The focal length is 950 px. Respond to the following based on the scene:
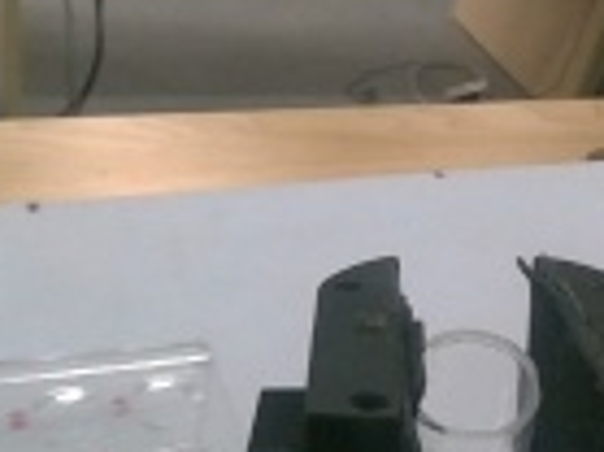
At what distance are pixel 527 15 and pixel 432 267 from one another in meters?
1.868

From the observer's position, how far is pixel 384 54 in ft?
7.342

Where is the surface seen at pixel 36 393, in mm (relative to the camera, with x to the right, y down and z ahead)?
(-64, 41, 230)

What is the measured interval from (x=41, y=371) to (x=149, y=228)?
0.581 feet

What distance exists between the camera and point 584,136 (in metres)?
0.590

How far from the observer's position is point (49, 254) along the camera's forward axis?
384 millimetres

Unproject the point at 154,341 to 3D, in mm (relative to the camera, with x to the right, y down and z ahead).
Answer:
(-54, 43, 353)

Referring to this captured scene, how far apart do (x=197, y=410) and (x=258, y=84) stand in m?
1.791

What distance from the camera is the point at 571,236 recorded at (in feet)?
1.505

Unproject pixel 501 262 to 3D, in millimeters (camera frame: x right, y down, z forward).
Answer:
(93, 18, 433)

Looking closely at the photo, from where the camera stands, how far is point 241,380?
0.344 m

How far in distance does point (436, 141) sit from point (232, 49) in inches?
63.23

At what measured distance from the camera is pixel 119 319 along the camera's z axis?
361 millimetres

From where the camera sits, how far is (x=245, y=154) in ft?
1.660

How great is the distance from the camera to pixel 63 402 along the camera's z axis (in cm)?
23.1

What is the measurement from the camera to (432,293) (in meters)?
0.405
